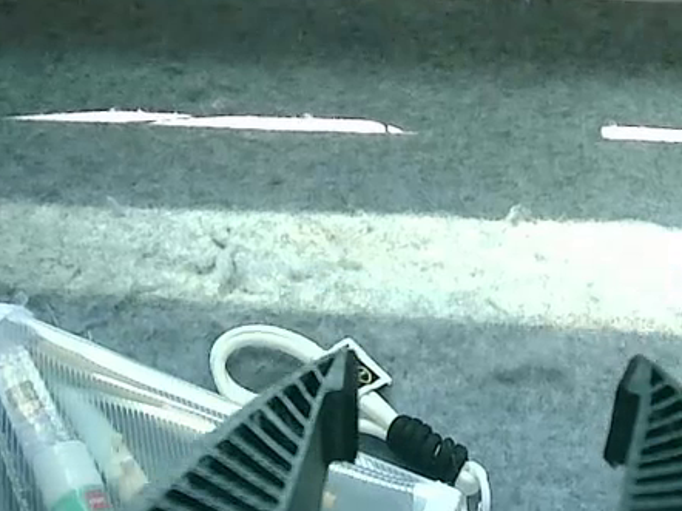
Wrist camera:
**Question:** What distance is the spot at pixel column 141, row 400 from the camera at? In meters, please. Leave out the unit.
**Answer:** 0.291

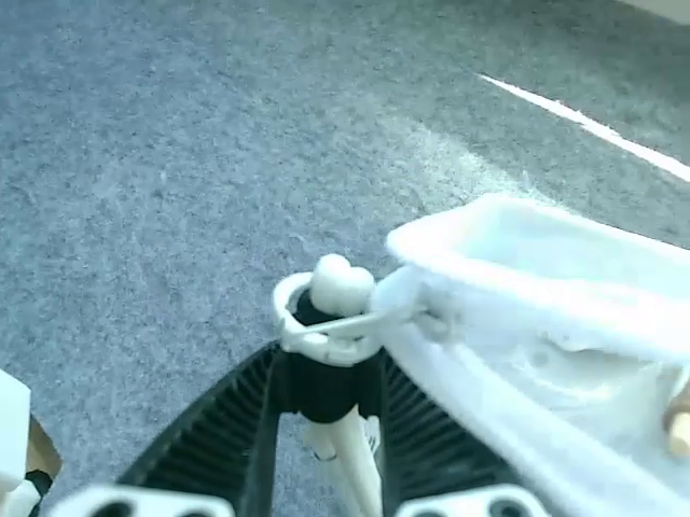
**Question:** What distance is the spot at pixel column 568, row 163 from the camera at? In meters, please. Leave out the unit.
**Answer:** 0.296

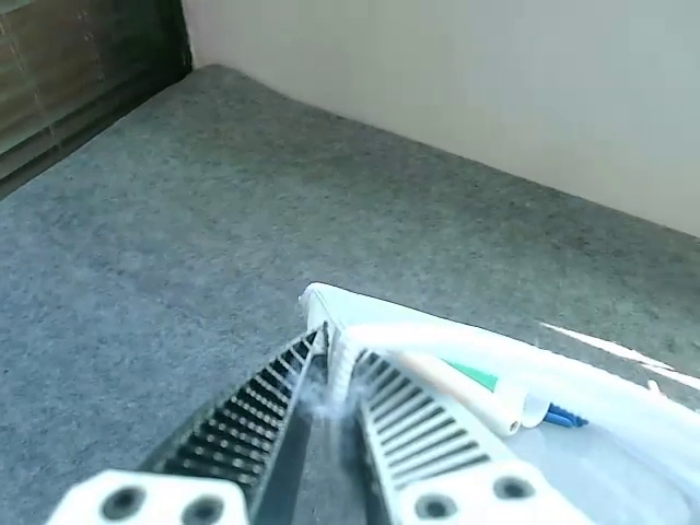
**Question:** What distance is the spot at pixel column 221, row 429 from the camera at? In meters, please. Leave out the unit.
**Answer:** 0.093

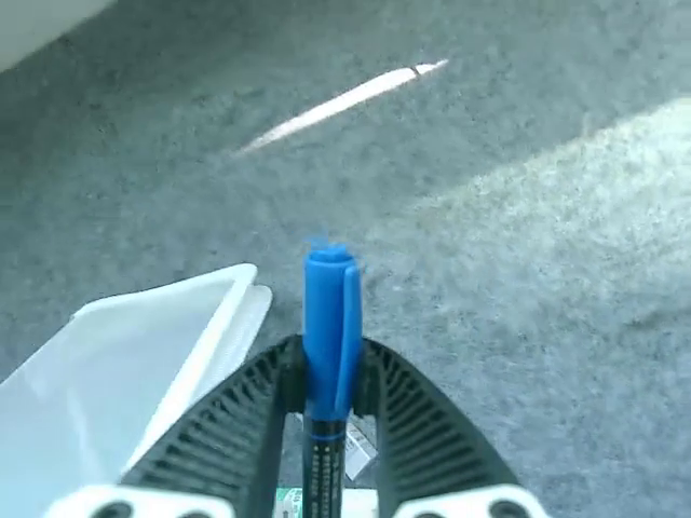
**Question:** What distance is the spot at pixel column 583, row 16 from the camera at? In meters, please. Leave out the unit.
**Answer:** 0.247

